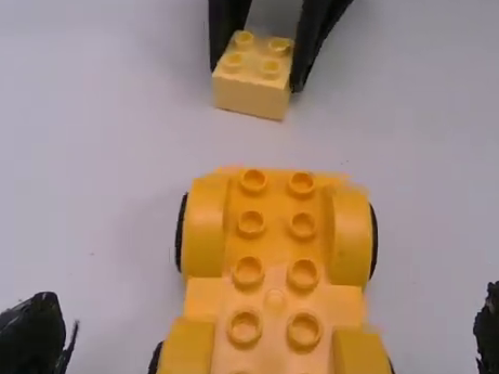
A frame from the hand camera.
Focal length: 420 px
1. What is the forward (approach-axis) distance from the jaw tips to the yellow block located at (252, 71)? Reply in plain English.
11 cm forward.
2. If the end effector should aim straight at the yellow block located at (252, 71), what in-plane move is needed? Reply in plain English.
1 cm left and 3 cm up should do it.
